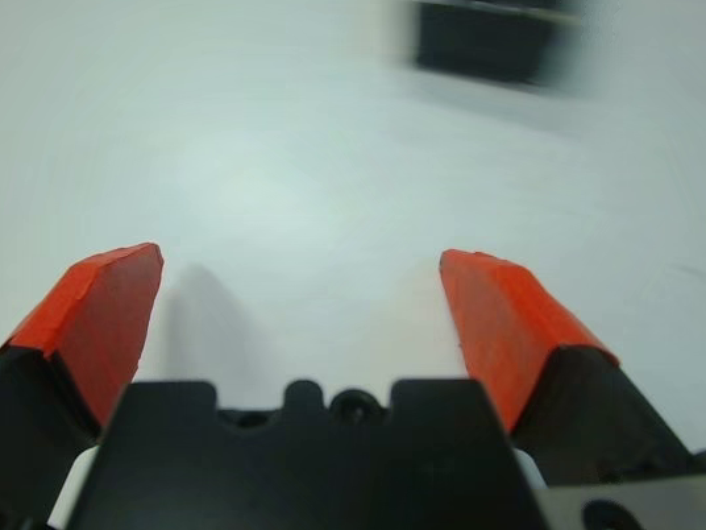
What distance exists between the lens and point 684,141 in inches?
6.61

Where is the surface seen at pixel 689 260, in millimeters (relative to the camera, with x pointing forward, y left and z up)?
(147, -113, 1)

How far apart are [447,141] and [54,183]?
16.2 centimetres

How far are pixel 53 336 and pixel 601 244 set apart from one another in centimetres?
16.4

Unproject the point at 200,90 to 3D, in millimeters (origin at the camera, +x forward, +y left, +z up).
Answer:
(175, 68, 78)

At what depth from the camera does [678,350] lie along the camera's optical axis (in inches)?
5.26

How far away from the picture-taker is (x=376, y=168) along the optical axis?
160mm

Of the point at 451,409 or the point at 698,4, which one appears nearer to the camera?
the point at 451,409

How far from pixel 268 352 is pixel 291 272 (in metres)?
0.03

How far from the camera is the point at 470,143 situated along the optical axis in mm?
165

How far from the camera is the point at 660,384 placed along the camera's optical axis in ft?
0.42

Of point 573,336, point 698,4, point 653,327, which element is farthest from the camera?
point 698,4

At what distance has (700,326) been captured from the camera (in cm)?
13.7

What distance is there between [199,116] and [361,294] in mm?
106

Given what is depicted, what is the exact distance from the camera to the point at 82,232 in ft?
0.48

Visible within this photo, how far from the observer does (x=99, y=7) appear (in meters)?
0.20

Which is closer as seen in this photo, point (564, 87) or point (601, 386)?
point (601, 386)

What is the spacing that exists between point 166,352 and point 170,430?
0.09 metres

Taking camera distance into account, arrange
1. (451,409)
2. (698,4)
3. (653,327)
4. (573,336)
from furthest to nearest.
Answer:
(698,4) > (653,327) > (573,336) > (451,409)

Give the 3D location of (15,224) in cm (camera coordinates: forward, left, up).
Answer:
(14.7, 13.8, 1.7)

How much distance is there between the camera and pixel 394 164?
0.16 meters

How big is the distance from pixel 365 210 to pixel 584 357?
92 mm

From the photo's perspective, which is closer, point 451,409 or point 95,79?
point 451,409
